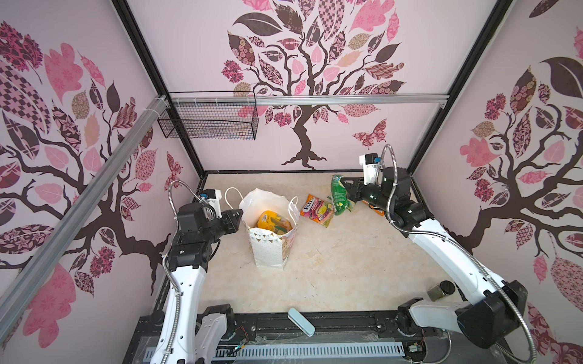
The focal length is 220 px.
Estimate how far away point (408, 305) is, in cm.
66.6
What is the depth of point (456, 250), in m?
0.47
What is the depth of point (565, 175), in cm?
55.9
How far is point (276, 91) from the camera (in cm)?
93.1
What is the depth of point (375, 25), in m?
0.76
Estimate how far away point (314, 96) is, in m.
0.95
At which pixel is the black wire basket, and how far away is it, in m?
(233, 114), 0.968 m
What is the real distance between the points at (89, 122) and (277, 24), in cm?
64.0
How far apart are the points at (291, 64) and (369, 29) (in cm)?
29.8
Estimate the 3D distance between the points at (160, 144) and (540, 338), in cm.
137.4
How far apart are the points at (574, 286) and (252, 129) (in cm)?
103.4
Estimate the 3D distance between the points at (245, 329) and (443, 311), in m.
0.59
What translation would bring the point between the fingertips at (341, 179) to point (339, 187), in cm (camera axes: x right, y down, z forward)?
-0.5, 2.9, -0.1
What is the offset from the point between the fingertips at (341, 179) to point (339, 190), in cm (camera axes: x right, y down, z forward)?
-0.7, 3.7, 0.2
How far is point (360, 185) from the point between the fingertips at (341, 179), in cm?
10.7
